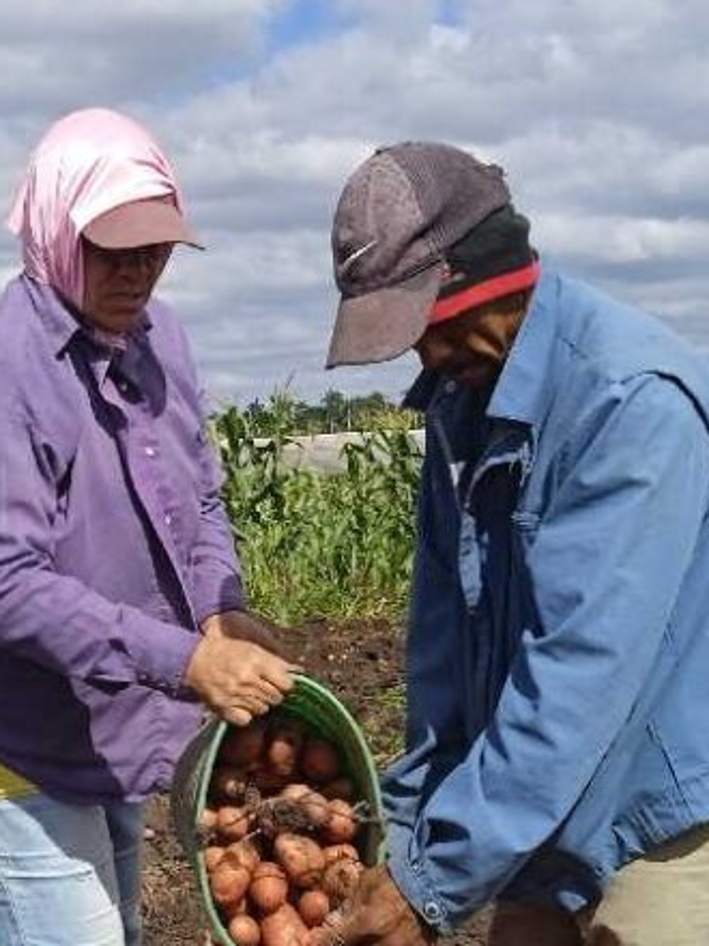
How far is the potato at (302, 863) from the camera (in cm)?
292.0
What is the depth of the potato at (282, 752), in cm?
303.3
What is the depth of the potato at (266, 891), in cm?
291.3
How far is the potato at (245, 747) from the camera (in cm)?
301.0
